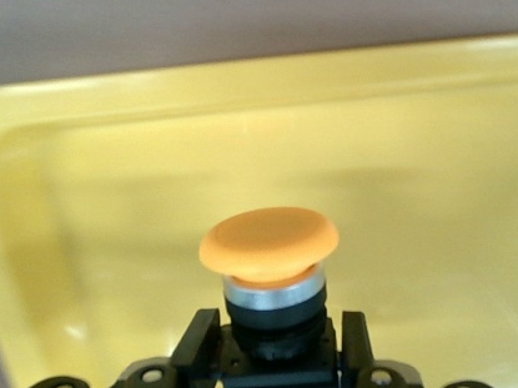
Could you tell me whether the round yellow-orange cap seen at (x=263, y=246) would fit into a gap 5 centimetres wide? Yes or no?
Yes.
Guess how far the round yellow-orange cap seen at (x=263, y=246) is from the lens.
Approximately 0.132 metres.
